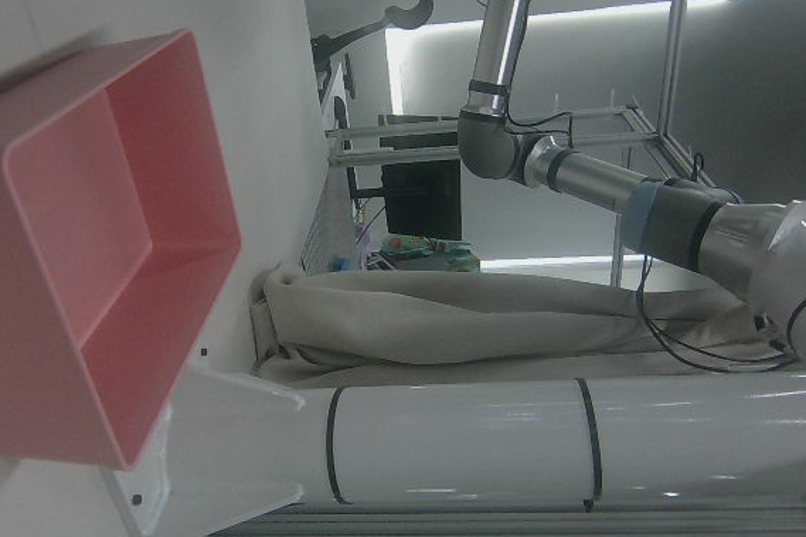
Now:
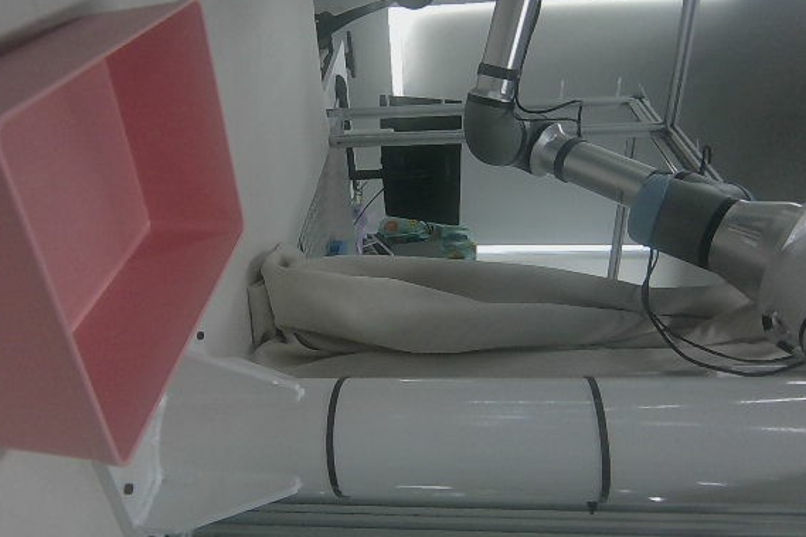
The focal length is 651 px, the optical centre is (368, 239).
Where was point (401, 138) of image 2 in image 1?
[401, 155]
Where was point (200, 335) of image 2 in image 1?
[203, 351]
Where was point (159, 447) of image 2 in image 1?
[166, 460]
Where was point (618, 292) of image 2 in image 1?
[614, 298]
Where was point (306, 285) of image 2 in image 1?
[307, 301]
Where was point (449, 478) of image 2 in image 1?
[447, 481]
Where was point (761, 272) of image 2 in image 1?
[749, 273]
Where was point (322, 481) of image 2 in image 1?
[323, 487]
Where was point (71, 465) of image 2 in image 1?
[81, 477]
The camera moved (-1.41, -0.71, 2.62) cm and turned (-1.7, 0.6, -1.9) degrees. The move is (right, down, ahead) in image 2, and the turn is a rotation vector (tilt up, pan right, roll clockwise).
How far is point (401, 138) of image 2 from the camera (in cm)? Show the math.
In image 1: (401, 155)
Lens distortion: small
With the camera's turn undone = (401, 155) rotated by (1.7, -0.6, 1.9) degrees = (397, 136)
Disparity in x = 397 − 401 = -4 px, too small to triangulate
Depth ≈ 178.6 cm
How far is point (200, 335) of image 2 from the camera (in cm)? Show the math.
In image 1: (203, 351)
Lens distortion: small
With the camera's turn undone = (203, 351) rotated by (1.7, -0.6, 1.9) degrees = (193, 326)
Disparity in y = 326 − 335 = -9 px, too small to triangulate
Depth ≈ 78.0 cm
